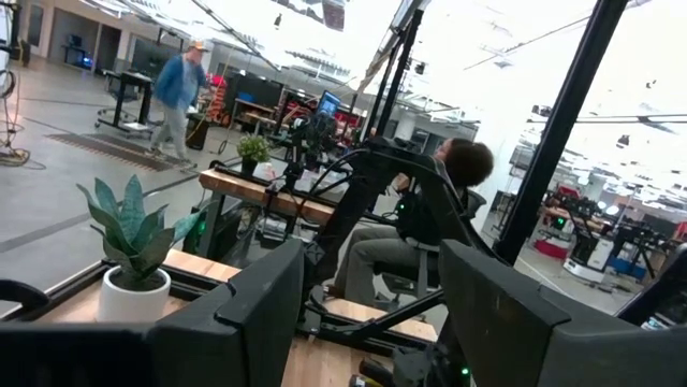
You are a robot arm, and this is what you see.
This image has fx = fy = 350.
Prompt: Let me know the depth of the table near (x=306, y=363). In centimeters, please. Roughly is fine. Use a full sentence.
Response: From the lens, the table near (x=306, y=363) is about 63 cm away.

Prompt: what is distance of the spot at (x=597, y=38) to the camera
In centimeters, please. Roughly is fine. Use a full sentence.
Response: The range from the camera to the spot at (x=597, y=38) is 60 cm.

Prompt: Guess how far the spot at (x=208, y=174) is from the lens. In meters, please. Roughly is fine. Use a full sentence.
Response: The distance from the camera to the spot at (x=208, y=174) is 1.73 m.

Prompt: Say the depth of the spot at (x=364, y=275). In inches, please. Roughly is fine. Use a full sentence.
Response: The distance between the lens and the spot at (x=364, y=275) is 73 in.

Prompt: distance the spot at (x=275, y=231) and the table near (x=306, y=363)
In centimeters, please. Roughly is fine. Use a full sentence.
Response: The real-world distance between the spot at (x=275, y=231) and the table near (x=306, y=363) is approximately 232 cm.

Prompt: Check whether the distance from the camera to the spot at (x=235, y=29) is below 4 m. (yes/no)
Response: No

